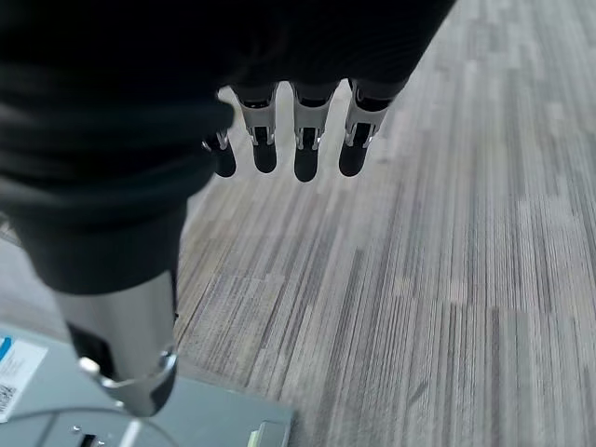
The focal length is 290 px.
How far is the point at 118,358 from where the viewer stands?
6.7cm

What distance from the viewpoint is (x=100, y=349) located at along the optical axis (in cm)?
6.4

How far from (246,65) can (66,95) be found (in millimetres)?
27

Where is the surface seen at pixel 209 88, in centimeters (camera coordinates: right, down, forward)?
(-1.2, -2.5, 4.9)

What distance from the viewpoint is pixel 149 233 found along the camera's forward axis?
5.5 cm

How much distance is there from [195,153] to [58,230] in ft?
0.09

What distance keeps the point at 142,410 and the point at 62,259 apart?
0.09 metres

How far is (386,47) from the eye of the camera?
0.181 ft

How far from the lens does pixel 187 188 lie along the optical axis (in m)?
0.06

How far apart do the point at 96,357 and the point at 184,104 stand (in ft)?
0.19

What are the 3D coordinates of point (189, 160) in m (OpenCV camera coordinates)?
(-0.017, -0.014, 0.053)

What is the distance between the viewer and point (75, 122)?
0.04 meters

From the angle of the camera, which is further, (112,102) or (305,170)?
(305,170)

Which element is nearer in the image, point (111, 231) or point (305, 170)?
point (111, 231)

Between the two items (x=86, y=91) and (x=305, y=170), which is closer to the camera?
(x=86, y=91)

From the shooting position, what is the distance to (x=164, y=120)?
46mm

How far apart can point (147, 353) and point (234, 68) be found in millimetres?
87

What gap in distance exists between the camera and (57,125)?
0.04m

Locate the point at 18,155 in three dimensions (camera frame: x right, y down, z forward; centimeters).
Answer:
(-5.4, -1.7, 6.0)

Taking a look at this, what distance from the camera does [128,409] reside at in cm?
11.6

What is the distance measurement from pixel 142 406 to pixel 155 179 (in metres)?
0.10
